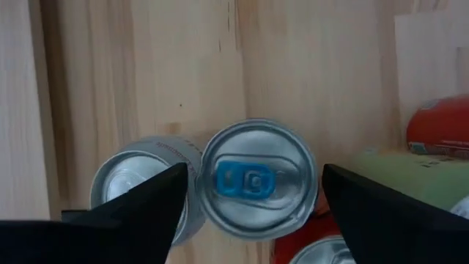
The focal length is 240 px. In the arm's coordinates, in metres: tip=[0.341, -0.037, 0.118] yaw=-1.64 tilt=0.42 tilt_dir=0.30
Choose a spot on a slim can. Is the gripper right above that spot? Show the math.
Slim can: pixel (256, 180)
Going straight down, the gripper lands at: (258, 175)
Error right in the picture: about 0.000 m
Error up in the picture: about -0.001 m
Picture right, in the arm's axes = (cos(yaw), sin(yaw)) = (cos(-1.64), sin(-1.64)) = (-0.069, -0.998)
Picture up, in the arm's axes = (-sin(yaw), cos(yaw)) = (0.998, -0.069)
Move = error right * picture right + error up * picture up = 0.000 * (-0.069, -0.998) + (-0.001) * (0.998, -0.069) = (-0.001, 0.000) m
Target = tip + move = (0.341, -0.037) + (-0.001, 0.000) = (0.340, -0.037) m
Distance to move = sqrt((-0.001)^2 + 0.000^2) = 0.001 m
Lined up (within 0.02 m)? 0.001 < 0.02, so yes
